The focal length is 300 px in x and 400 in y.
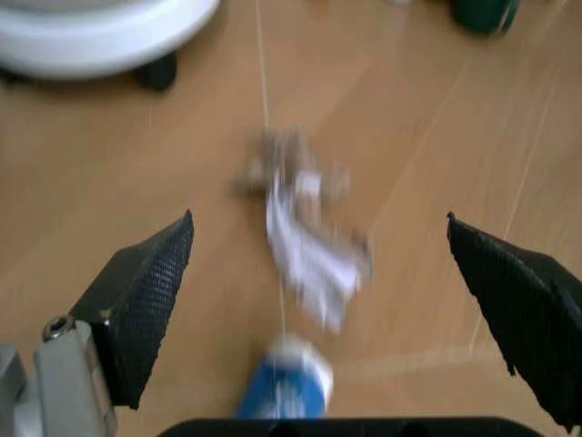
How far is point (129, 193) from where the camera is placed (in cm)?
36.7

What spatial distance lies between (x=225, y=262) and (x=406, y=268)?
8.29 inches

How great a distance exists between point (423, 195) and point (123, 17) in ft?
1.391

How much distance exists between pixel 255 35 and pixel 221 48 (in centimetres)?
7.1

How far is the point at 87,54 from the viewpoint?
1.176 ft

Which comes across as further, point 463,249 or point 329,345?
point 329,345

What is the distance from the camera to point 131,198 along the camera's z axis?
0.364 meters

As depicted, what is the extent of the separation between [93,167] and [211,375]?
0.877ft

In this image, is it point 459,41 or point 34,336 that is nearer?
point 34,336

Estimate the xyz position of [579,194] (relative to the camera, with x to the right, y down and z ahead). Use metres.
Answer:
(0.419, -0.029, 0.419)

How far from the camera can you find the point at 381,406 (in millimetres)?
275

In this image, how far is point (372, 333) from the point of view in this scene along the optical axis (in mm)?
306

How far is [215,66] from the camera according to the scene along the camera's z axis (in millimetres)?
498

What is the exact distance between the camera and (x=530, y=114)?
49.4 cm

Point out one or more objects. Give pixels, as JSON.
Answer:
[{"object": "crumpled wrapper", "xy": [305, 241]}]

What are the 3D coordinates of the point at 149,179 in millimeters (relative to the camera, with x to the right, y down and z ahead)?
(-181, -40, 379)

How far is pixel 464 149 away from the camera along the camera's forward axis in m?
0.444
